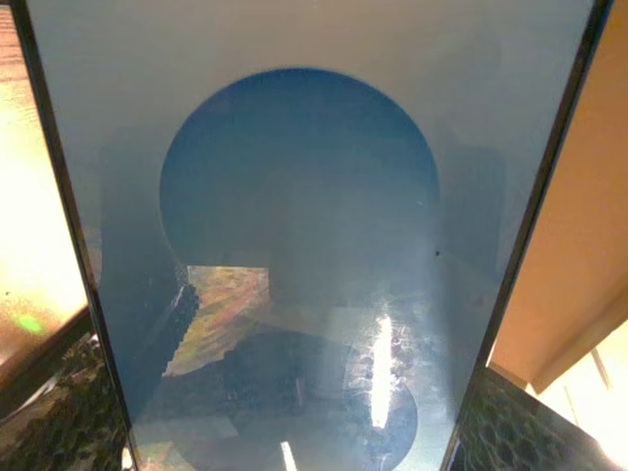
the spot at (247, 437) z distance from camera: 9 cm
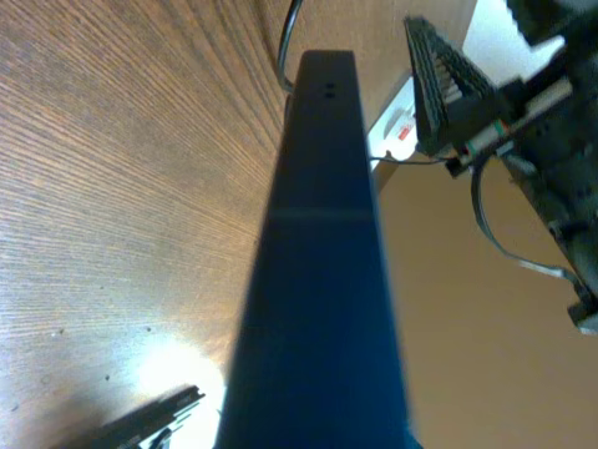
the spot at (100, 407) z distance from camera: 37 cm
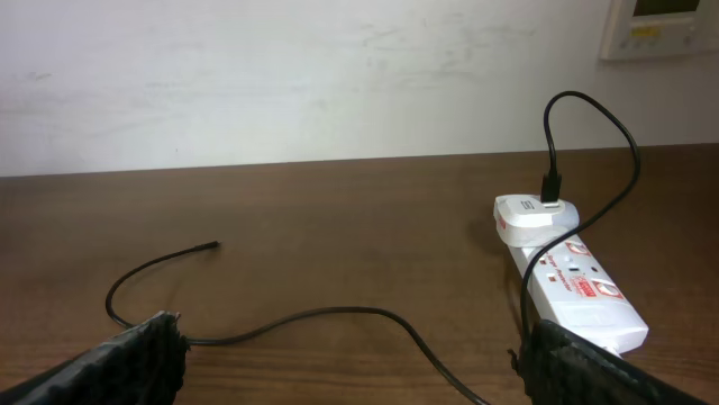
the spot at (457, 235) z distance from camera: 41 cm
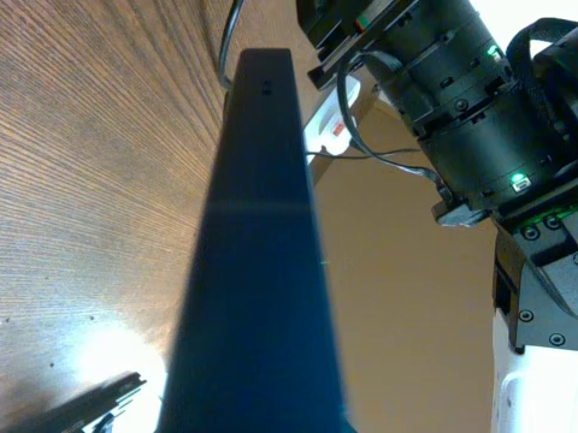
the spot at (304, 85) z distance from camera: 45 cm
